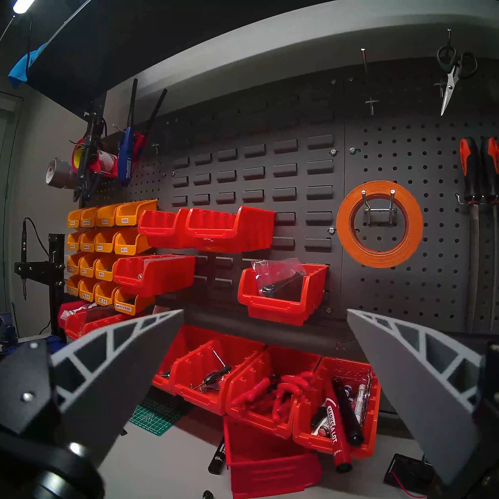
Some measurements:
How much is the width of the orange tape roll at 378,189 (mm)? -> Somewhere near 111 mm.
